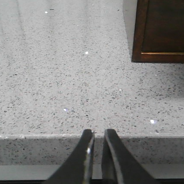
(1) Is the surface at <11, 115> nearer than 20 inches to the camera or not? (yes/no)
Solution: Yes
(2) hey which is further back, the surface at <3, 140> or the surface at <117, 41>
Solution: The surface at <117, 41> is the farther one.
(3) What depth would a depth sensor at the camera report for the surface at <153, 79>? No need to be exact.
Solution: 10 inches.
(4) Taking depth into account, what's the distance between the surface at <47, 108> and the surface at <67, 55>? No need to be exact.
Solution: It comes to 4 inches.
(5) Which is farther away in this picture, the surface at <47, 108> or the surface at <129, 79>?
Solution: The surface at <129, 79> is the more distant one.
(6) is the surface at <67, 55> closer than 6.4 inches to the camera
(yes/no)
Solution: No
